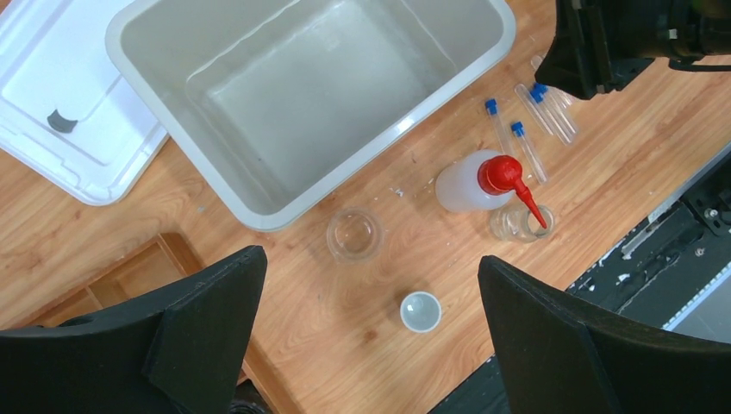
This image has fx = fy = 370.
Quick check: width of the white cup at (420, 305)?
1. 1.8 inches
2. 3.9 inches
1. 1.8 inches
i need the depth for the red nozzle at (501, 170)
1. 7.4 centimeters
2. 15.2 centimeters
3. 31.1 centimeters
3. 31.1 centimeters
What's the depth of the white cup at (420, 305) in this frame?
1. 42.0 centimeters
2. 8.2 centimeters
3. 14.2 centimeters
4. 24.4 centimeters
1. 42.0 centimeters
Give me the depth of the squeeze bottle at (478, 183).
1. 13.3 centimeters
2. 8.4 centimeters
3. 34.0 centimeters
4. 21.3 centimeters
3. 34.0 centimeters
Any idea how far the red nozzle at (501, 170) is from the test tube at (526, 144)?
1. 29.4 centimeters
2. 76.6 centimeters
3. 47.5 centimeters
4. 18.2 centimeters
4. 18.2 centimeters
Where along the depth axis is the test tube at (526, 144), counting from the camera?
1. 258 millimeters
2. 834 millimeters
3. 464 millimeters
3. 464 millimeters
